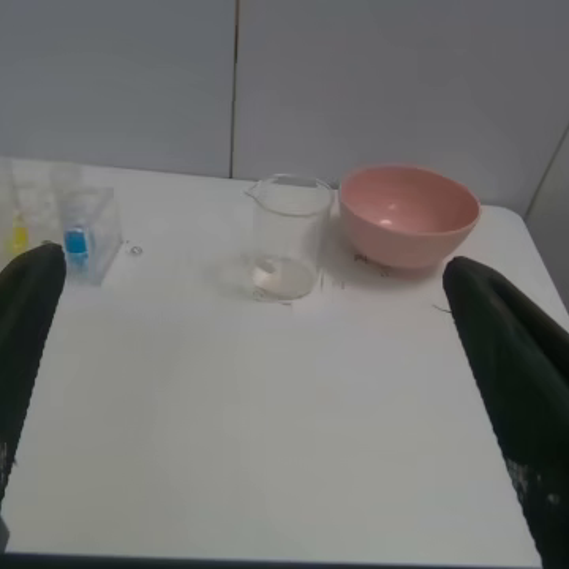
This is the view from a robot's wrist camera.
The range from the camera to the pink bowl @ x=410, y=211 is 616 millimeters.
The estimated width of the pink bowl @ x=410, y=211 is 144 millimeters.
